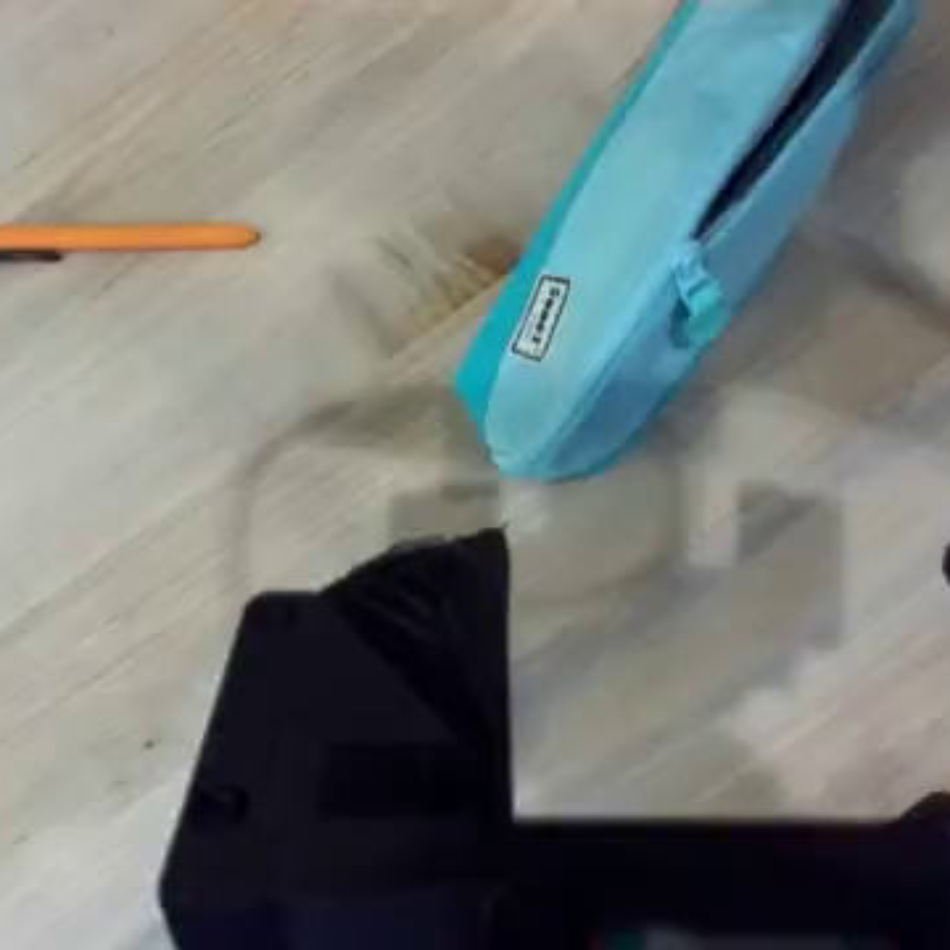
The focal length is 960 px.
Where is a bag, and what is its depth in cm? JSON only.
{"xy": [705, 170], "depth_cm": 31.3}
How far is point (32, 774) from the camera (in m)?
0.404
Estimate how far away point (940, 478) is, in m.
0.413
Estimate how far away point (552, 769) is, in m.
0.409
